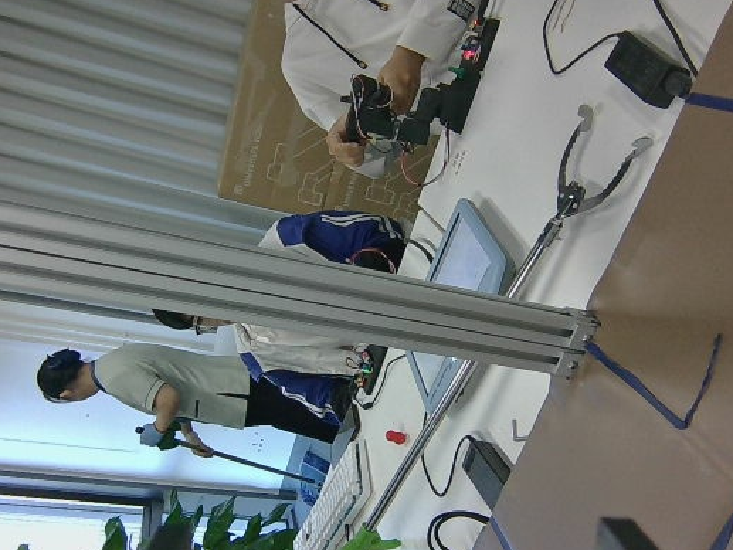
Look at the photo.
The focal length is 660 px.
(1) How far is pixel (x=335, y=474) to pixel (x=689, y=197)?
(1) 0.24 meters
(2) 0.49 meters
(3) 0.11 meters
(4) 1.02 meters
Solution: 4
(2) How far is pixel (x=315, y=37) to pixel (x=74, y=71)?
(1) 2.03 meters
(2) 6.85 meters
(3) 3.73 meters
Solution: 1
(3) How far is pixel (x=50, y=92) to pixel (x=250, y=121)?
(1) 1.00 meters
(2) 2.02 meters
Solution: 1
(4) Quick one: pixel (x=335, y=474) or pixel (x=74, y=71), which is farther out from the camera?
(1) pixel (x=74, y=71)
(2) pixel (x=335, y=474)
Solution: 1
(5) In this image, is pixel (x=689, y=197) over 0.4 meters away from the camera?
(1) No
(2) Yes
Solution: 2
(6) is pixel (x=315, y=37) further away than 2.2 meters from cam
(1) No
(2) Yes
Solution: 1
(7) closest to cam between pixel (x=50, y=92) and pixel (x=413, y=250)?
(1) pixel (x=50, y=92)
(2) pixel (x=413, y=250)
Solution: 2
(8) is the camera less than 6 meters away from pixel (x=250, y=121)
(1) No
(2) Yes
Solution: 2
